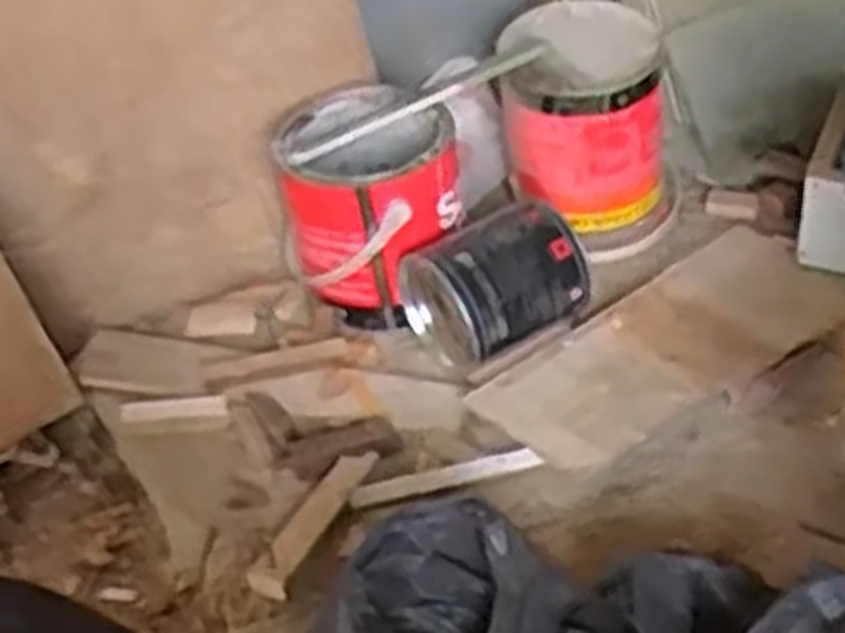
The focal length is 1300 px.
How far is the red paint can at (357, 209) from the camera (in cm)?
114.0
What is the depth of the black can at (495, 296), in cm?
109.8
